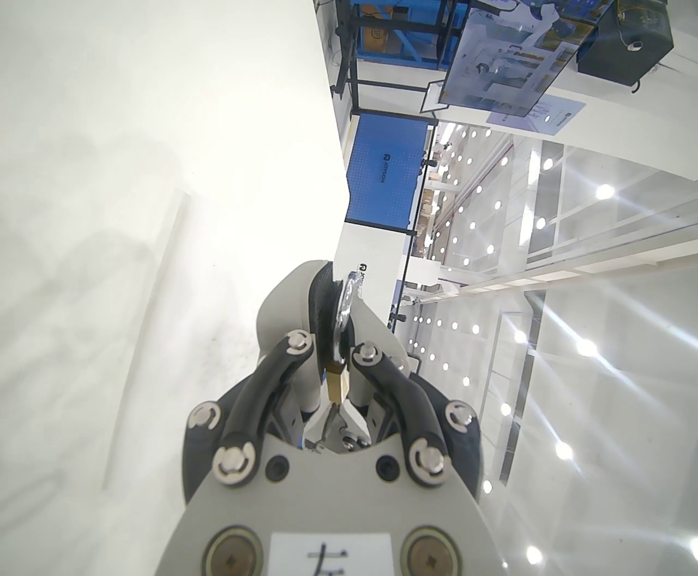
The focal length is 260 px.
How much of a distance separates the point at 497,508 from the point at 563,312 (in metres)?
3.483

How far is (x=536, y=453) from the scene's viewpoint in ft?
12.498

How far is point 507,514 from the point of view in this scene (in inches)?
155.14

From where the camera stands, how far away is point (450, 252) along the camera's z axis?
20.488 feet

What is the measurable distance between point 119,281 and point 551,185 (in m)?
5.652

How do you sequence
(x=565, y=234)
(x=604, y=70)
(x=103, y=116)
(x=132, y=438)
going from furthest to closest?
1. (x=565, y=234)
2. (x=604, y=70)
3. (x=132, y=438)
4. (x=103, y=116)

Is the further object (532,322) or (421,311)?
(421,311)

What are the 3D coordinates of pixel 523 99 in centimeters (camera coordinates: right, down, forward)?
(161.5, -165.0, 213.6)

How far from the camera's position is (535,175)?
4.322 metres

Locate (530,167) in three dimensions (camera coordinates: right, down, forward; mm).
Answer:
(3308, -2095, 4327)

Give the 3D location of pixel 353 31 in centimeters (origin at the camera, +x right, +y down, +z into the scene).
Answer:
(11.3, -206.4, 197.9)

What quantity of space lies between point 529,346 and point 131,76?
5546 mm

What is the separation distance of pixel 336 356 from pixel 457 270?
6126mm

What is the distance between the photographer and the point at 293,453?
62 mm

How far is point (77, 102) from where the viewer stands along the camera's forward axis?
87 millimetres

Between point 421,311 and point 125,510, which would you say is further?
point 421,311

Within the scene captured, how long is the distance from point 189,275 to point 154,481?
0.170 metres

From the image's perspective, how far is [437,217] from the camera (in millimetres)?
6311

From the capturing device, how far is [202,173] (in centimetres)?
16.4

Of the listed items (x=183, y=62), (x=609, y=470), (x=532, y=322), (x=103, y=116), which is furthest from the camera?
(x=532, y=322)

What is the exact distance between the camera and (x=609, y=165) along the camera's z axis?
10.762 ft

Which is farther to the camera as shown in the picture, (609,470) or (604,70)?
(609,470)

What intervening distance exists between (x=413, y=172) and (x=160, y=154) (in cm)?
352.0
